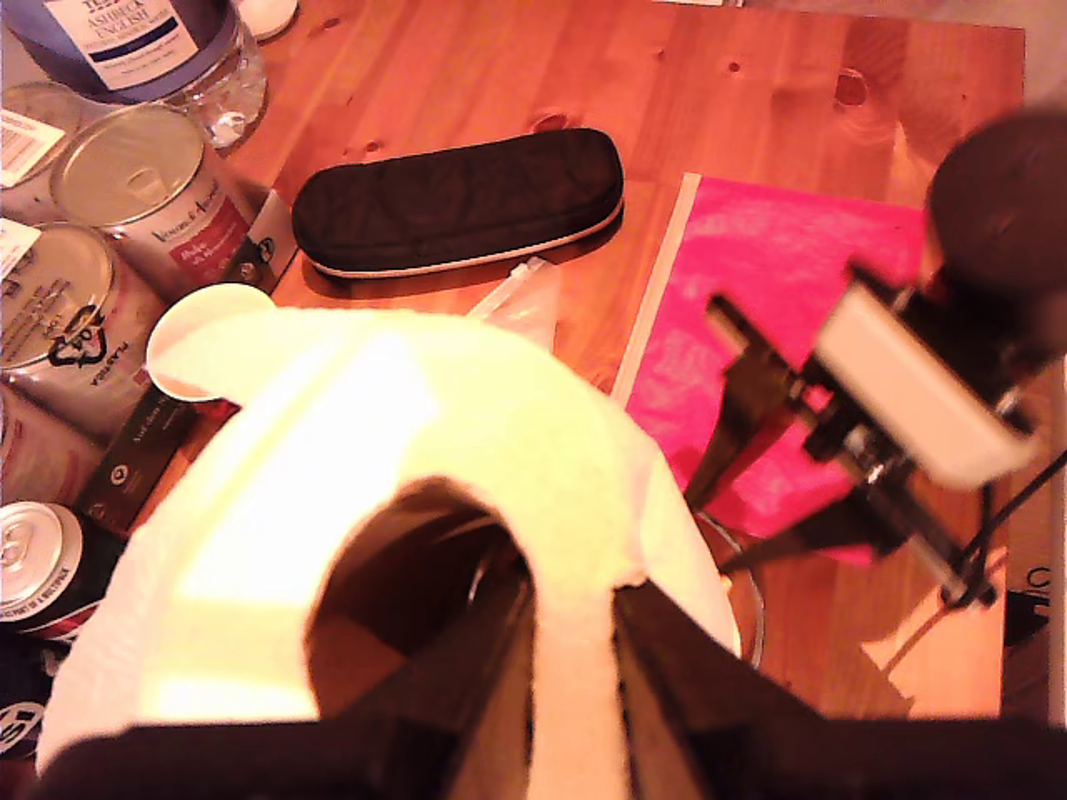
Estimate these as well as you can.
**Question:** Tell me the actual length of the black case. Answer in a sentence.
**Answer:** It's about 234 millimetres long.

